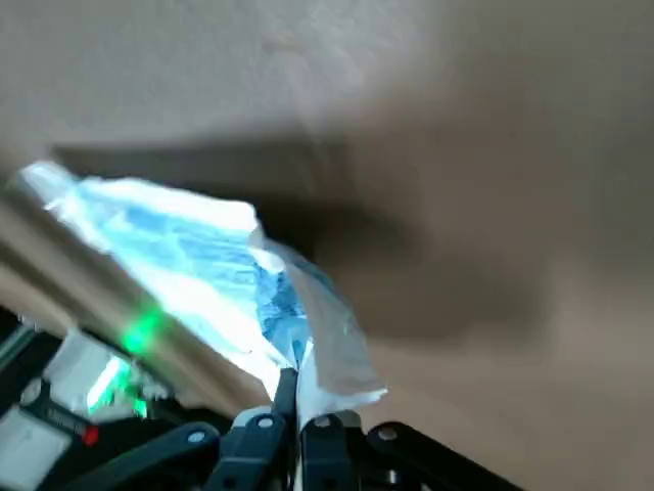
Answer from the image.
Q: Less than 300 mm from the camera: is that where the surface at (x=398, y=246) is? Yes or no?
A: yes
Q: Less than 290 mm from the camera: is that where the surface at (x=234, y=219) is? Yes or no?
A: yes
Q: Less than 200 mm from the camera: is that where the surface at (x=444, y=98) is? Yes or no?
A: yes
